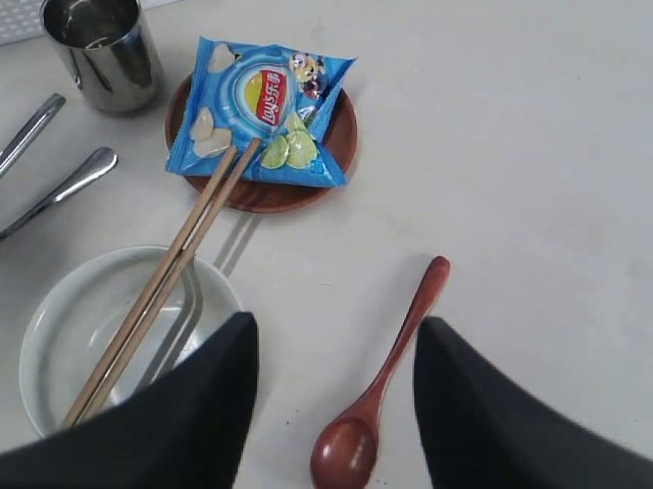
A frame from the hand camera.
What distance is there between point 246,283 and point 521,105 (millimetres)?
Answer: 286 millimetres
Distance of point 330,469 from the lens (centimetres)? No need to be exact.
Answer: 31 centimetres
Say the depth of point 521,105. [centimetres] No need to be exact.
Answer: 45 centimetres
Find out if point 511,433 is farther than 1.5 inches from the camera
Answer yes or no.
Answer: yes
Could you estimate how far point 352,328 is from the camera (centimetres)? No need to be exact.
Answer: 36 centimetres
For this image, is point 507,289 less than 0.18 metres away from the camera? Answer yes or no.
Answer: no
